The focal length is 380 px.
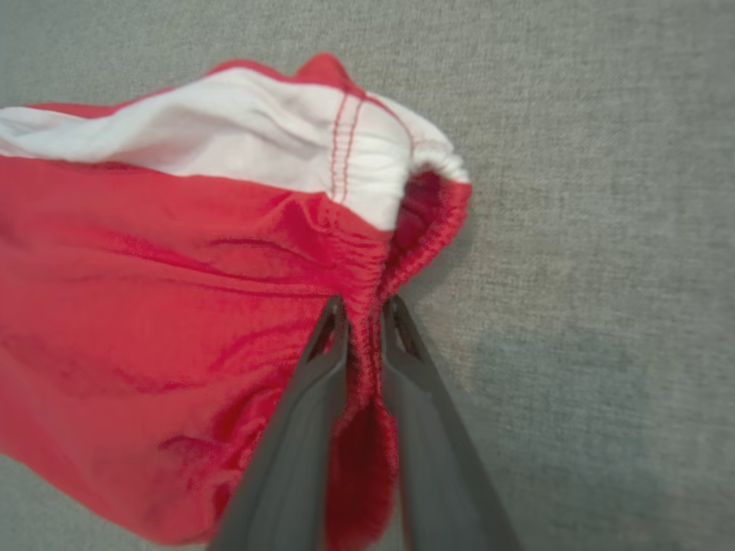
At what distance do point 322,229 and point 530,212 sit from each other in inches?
2.21

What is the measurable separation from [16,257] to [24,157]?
0.158 ft

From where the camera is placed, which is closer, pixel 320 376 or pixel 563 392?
pixel 320 376

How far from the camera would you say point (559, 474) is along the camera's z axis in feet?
0.305

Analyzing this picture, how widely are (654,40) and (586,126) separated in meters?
0.031

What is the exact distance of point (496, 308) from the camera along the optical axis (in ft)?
0.336

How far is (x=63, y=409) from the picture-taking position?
0.138 m

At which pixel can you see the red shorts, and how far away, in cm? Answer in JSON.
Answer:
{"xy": [129, 268], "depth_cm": 13.7}

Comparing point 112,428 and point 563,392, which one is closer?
point 563,392

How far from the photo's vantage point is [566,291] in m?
0.098

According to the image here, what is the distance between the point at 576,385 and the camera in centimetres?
9.4

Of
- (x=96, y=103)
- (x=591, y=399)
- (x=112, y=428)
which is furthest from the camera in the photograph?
(x=96, y=103)

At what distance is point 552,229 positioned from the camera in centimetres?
10.2

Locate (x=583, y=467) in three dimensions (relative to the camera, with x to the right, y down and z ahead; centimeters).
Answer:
(5.1, 4.6, 9.2)

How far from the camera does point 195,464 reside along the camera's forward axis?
122 millimetres

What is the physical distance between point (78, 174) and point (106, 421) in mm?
101

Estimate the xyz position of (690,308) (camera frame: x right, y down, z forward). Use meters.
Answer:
(0.076, 0.008, 0.090)

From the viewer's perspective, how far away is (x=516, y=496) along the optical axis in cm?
9.5
